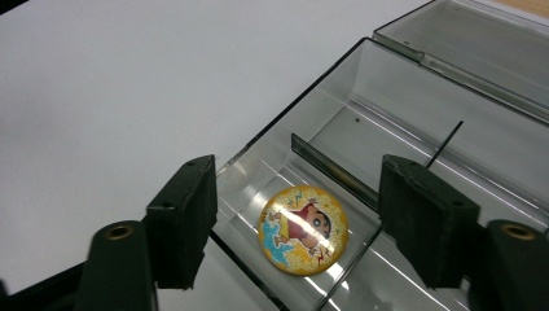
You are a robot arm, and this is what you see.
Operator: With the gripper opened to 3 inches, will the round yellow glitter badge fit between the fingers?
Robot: yes
